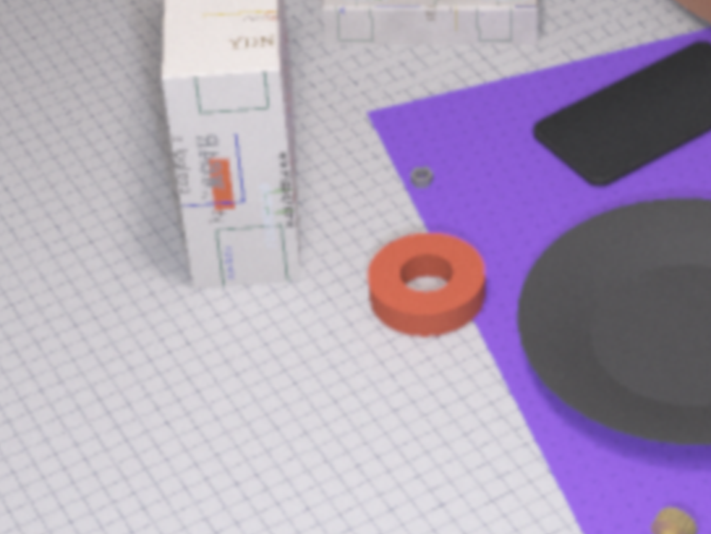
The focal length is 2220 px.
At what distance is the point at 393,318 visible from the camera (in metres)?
1.319

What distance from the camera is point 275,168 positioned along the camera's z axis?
1.301 meters

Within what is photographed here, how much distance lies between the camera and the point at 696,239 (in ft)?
4.434

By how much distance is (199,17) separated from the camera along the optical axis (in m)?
1.290

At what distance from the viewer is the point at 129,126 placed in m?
1.480
